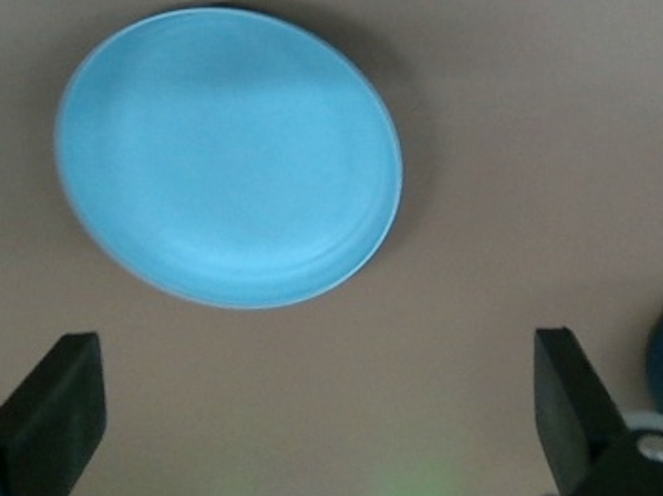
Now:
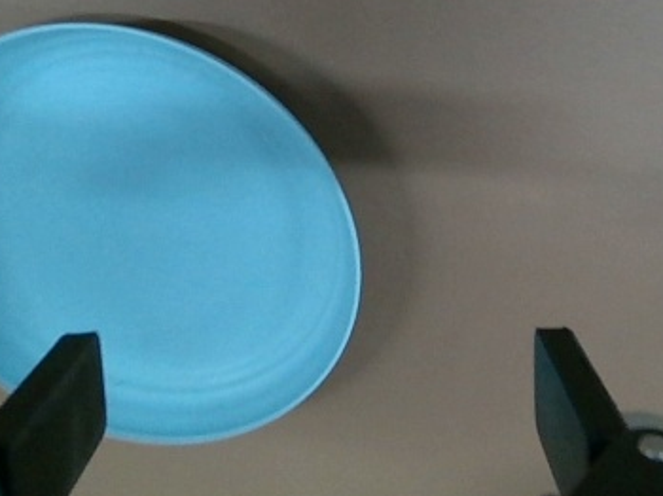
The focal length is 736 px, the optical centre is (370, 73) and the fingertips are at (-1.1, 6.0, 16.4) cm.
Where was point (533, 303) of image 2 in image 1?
[528, 164]
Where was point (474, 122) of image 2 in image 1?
[464, 31]
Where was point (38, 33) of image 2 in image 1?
[142, 25]
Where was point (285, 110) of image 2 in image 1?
[329, 47]
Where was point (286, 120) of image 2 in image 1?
[331, 53]
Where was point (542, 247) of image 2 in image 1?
[528, 119]
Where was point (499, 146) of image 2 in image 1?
[485, 48]
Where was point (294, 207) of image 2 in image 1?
[344, 120]
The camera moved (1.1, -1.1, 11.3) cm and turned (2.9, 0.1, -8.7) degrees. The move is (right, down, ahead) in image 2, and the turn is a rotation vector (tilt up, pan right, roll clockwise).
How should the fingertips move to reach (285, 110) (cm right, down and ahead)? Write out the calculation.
In image 1: (329, 47)
Lens distortion: small
Without the rotation = (329, 47) rotated by (-2.9, -0.1, 8.7) degrees = (329, 78)
Parallax in x = 329 - 285 = 44 px
Pixels from centre = 329 - 370 = -41 px
Depth = (focal length · move right - pixels from centre · move ahead) / parallax = (736 · 1.1 - (-41) · 11.3) / 44 = (809.6 - (-463.3)) / 44 = 1272.9 / 44 = 28.9 cm
Right of the camera = (x - centre x) · depth / focal length = (285 - 370) · 28.9 / 736 = -3.3 cm
Down from the camera = (y - centre y) · depth / focal length = (110 - 73) · 28.9 / 736 = 1.5 cm
From the fingertips = (right, down, depth) - fingertips = (-3.3, 1.5, 28.9) - (-1.1, 6.0, 16.4) = (-2.2, -4.5, 12.5) cm
Between the fingers? no
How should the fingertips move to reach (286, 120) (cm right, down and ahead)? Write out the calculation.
In image 1: (331, 53)
Lens distortion: small
Without the rotation = (331, 53) rotated by (-2.9, -0.1, 8.7) degrees = (330, 84)
Parallax in x = 330 - 286 = 44 px
Pixels from centre = 330 - 370 = -40 px
Depth = (focal length · move right - pixels from centre · move ahead) / parallax = (736 · 1.1 - (-40) · 11.3) / 44 = (809.6 - (-452)) / 44 = 1261.6 / 44 = 28.7 cm
Right of the camera = (x - centre x) · depth / focal length = (286 - 370) · 28.7 / 736 = -3.3 cm
Down from the camera = (y - centre y) · depth / focal length = (120 - 73) · 28.7 / 736 = 1.8 cm
From the fingertips = (right, down, depth) - fingertips = (-3.3, 1.8, 28.7) - (-1.1, 6.0, 16.4) = (-2.2, -4.2, 12.3) cm
Between the fingers? no
